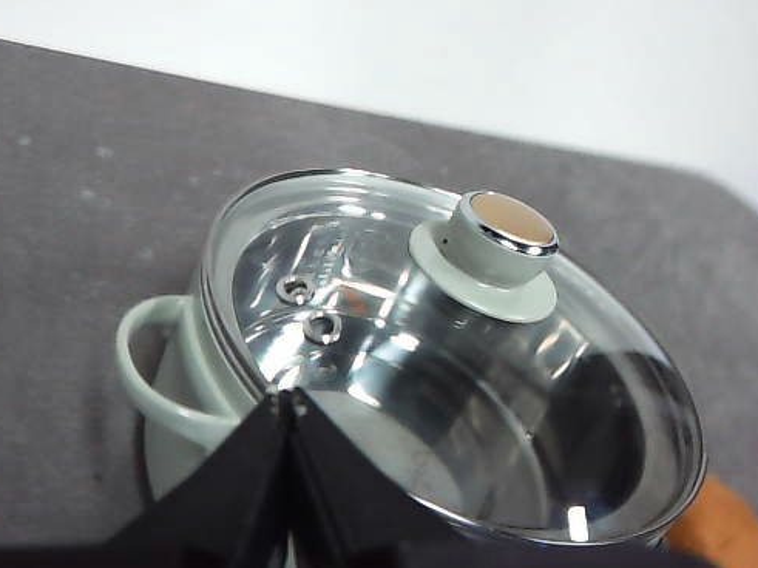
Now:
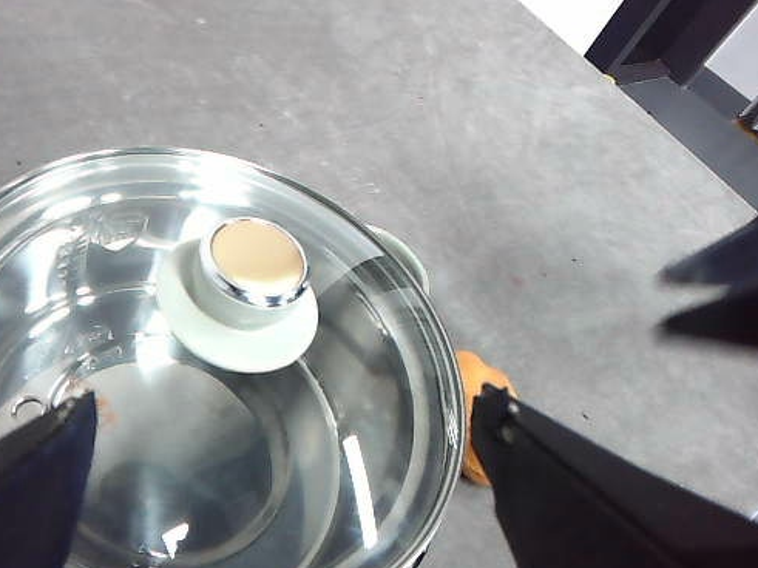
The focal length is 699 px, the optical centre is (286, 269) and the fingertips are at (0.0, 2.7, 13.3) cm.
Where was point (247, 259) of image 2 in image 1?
[501, 218]
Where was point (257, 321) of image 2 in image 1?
[502, 273]
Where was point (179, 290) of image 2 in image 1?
[433, 250]
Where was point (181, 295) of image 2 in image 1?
[434, 253]
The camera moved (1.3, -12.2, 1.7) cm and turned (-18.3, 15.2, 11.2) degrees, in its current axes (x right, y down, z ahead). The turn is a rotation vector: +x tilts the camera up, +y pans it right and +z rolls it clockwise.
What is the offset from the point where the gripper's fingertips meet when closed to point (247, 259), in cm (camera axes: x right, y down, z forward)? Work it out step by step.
In image 1: (501, 218)
Lens distortion: small
Corrected for the turn = (501, 218) rotated by (18.3, -15.2, -11.2) degrees = (281, -38)
Shift in y = -38 - 259 = -297 px
Pixels from centre = -38 - 269 = -307 px
Depth = (focal length * move down - pixels from centre * move ahead) / shift = (699 * (-12.2) - (-307) * 1.7) / (-297) = (-8527.8 - (-521.9)) / (-297) = -8005.9 / (-297) = 27.0 cm
Right of the camera = (x - centre x) * depth / focal length = (247 - 286) * 27.0 / 699 = -1.5 cm
Down from the camera = (y - centre y) * depth / focal length = (259 - 269) * 27.0 / 699 = -0.4 cm
From the fingertips = (right, down, depth) - fingertips = (-1.5, -0.4, 27.0) - (0.0, 2.7, 13.3) = (-1.5, -3.1, 13.7) cm
Is that point where the fingertips would close? no
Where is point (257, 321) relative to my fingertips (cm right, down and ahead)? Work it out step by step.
In image 1: (502, 273)
Lens distortion: small
Corrected for the turn = (502, 273) rotated by (18.3, -15.2, -11.2) degrees = (291, 22)
Shift in y = 22 - 321 = -299 px
Pixels from centre = 22 - 269 = -247 px
Depth = (focal length * move down - pixels from centre * move ahead) / shift = (699 * (-12.2) - (-247) * 1.7) / (-299) = (-8527.8 - (-419.9)) / (-299) = -8107.9 / (-299) = 27.1 cm
Right of the camera = (x - centre x) * depth / focal length = (257 - 286) * 27.1 / 699 = -1.1 cm
Down from the camera = (y - centre y) * depth / focal length = (321 - 269) * 27.1 / 699 = 2.0 cm
From the fingertips = (right, down, depth) - fingertips = (-1.1, 2.0, 27.1) - (0.0, 2.7, 13.3) = (-1.1, -0.7, 13.8) cm
Is that point where the fingertips would close? no
